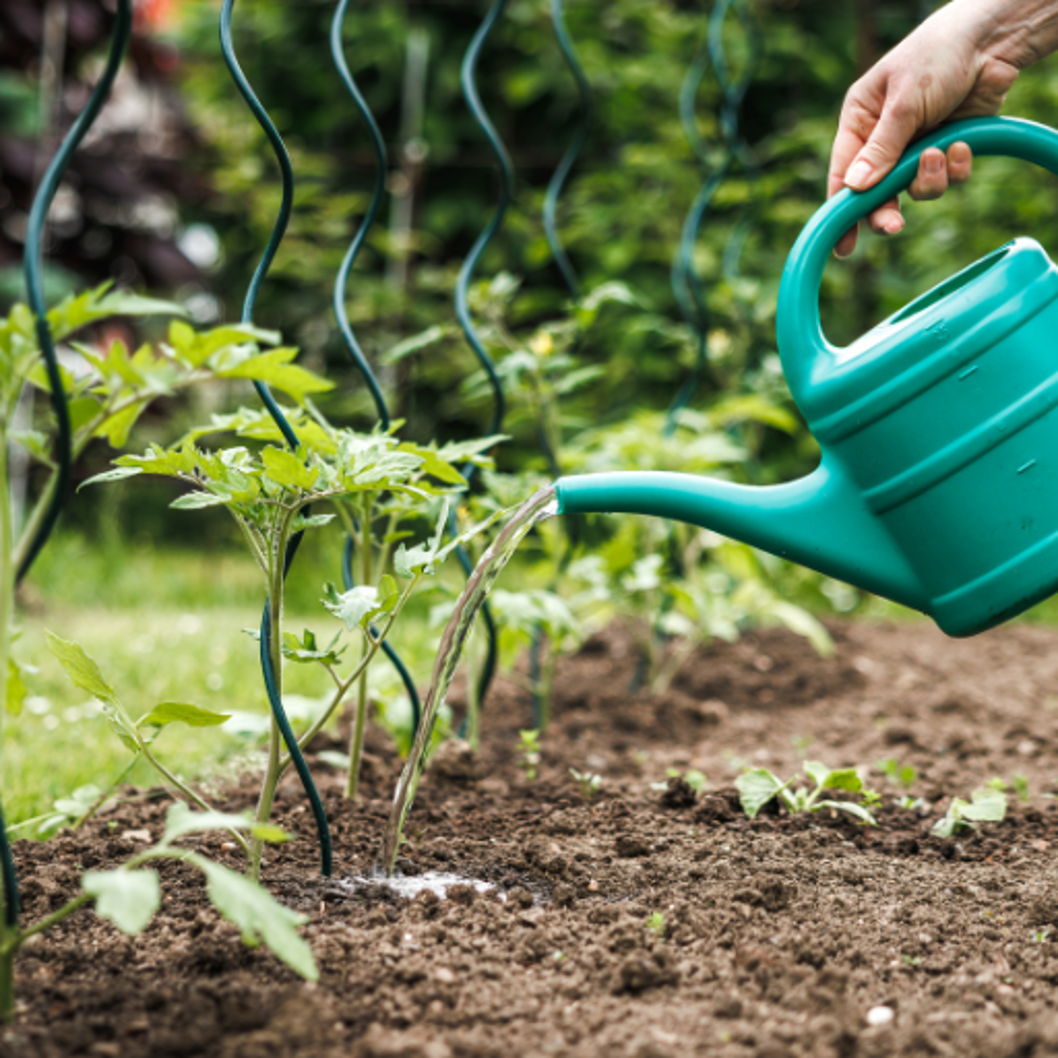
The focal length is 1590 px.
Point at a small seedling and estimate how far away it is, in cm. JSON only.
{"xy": [802, 796], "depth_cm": 128.0}
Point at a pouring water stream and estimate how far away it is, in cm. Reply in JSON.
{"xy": [453, 651], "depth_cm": 111.7}
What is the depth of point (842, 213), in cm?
113.1
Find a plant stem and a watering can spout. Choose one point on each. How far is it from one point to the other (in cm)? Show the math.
Plant stem: at (279, 691), depth ~ 107.8 cm
Watering can spout: at (763, 519), depth ~ 109.0 cm
Difference in the image plane ~ 34.9 cm
Depth difference = 109.0 - 107.8 = 1.2 cm
Straight-line distance = sqrt(difference in the image plane**2 + depth difference**2) = sqrt(34.9**2 + 1.2**2) = 34.9 cm
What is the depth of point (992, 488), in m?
1.06
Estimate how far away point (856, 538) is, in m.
1.09
